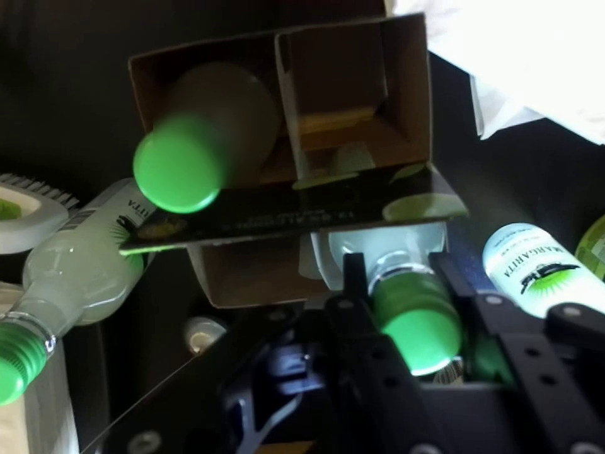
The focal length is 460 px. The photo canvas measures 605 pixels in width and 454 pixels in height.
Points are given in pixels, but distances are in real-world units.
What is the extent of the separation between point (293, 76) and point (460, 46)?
99 mm

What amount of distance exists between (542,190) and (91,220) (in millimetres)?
280

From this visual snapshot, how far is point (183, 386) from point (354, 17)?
0.24 m

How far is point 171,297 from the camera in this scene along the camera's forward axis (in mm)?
349

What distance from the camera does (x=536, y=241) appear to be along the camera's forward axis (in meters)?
0.28

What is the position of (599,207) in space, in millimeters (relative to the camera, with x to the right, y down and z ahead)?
(204, -14, 313)

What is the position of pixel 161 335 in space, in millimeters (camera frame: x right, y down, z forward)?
(-110, 85, 364)

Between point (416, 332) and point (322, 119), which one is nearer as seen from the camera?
point (416, 332)

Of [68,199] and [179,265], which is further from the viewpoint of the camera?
[179,265]

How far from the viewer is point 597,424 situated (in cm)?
7.4

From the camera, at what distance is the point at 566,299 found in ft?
0.78

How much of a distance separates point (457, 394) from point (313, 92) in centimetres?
20.8

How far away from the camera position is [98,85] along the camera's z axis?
0.29 meters

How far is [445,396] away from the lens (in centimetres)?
9.3

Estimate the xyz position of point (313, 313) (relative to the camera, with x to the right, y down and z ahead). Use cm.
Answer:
(0.3, 2.5, 13.2)

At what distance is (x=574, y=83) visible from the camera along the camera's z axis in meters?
0.27

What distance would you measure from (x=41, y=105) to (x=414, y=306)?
273 millimetres

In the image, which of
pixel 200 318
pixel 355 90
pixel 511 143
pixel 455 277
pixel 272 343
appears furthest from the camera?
pixel 200 318

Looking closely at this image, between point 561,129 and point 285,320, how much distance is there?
0.852 feet

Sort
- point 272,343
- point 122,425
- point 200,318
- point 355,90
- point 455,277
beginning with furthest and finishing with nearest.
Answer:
1. point 200,318
2. point 355,90
3. point 455,277
4. point 272,343
5. point 122,425

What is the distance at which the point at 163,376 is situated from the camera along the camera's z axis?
380mm

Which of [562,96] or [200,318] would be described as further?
[200,318]

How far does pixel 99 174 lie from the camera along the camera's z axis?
31.2cm
